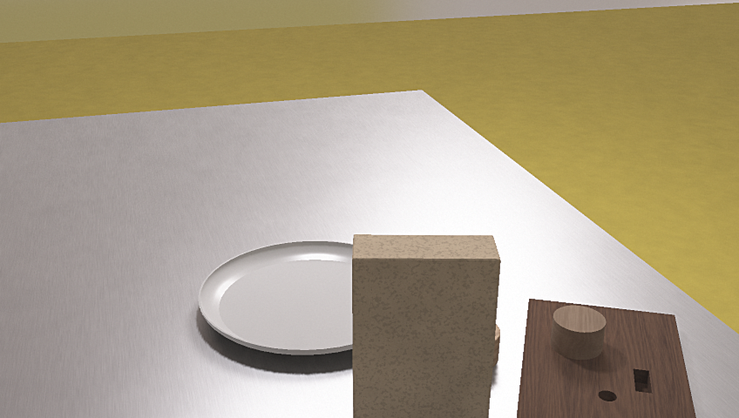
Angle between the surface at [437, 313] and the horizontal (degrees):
90°
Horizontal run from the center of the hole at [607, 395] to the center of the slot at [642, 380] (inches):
1.5 inches
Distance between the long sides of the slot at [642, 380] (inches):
0.5 inches
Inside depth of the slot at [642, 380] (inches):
0.5 inches
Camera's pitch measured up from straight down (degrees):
66°
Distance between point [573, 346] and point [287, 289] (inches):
10.8 inches
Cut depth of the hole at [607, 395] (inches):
0.3 inches
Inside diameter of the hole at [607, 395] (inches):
0.5 inches
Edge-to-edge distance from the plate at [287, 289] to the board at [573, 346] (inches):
3.8 inches
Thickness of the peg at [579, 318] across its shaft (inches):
1.6 inches
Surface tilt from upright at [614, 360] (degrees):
90°
